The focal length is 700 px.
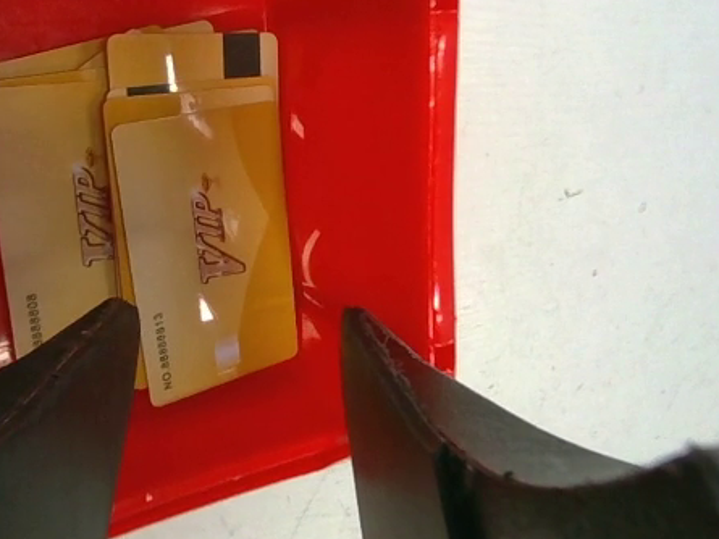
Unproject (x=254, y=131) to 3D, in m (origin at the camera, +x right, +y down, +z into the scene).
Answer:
(-0.032, -0.041, 0.206)

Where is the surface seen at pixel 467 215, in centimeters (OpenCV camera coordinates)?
(4.1, -2.1, 28.2)

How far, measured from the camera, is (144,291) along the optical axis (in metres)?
0.194

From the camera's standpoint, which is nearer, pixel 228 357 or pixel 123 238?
pixel 123 238

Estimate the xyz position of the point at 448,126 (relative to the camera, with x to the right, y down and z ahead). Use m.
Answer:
(0.020, -0.034, 0.167)

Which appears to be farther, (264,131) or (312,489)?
(312,489)

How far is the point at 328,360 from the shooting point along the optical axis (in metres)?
0.226

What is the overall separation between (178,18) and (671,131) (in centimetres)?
23.8

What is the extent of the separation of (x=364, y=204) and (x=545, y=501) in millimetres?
149

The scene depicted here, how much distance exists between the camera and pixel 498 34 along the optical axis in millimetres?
267

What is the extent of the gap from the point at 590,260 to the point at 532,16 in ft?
0.369

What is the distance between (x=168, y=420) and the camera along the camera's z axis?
20.6cm

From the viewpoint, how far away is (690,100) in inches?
13.27

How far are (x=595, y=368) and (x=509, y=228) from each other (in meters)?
0.096

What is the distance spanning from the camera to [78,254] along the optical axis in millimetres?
185

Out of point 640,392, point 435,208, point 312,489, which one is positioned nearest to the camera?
point 435,208

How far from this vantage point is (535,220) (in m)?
0.303

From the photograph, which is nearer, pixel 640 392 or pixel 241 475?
pixel 241 475

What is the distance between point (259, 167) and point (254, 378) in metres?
0.068

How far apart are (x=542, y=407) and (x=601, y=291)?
0.060 meters

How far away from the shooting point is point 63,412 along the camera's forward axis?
0.094 m

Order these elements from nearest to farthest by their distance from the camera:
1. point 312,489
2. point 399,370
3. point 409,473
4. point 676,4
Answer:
point 409,473 → point 399,370 → point 312,489 → point 676,4

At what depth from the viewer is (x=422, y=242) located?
176 mm
